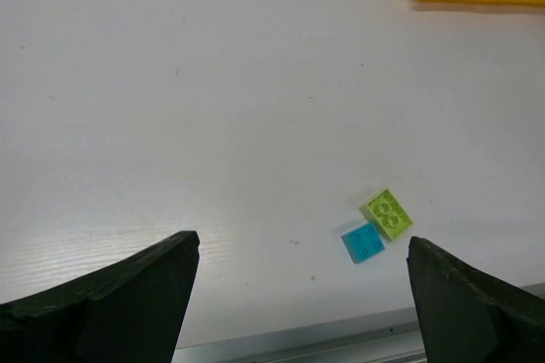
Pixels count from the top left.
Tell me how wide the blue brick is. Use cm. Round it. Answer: 3 cm
